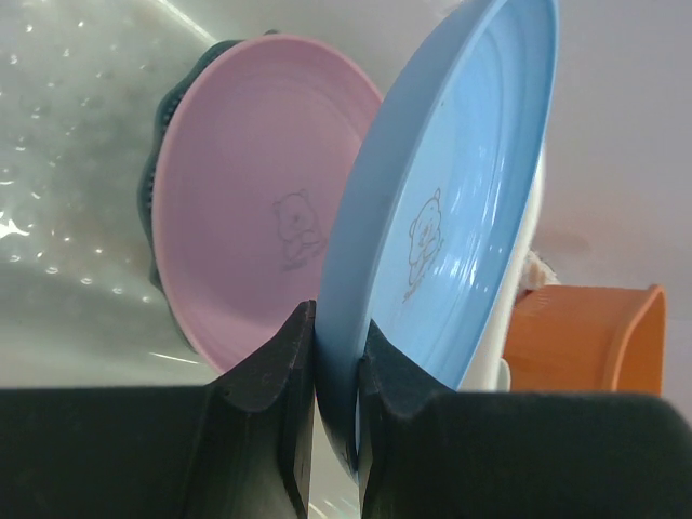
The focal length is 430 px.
Find the depth of the surface at (x=571, y=371). Answer in millimeters.
445 mm
From this vantage point, how far off is the surface at (x=520, y=27), in millimeters?
164 mm
I need the actual distance from the surface at (x=74, y=90) to the surface at (x=473, y=189), not the on-screen one. Answer in millimeters.
213 mm
I'd like to know the distance between the surface at (x=571, y=371) and the surface at (x=124, y=201). Answer in millimeters.
448 mm
Camera-to-surface at (x=473, y=189) range, in millimeters?
222 mm
Between the surface at (x=134, y=335) and the surface at (x=74, y=90), which is further from where the shot was taken?
the surface at (x=134, y=335)
is the surface at (x=407, y=316) closer than 310 mm to the camera
yep
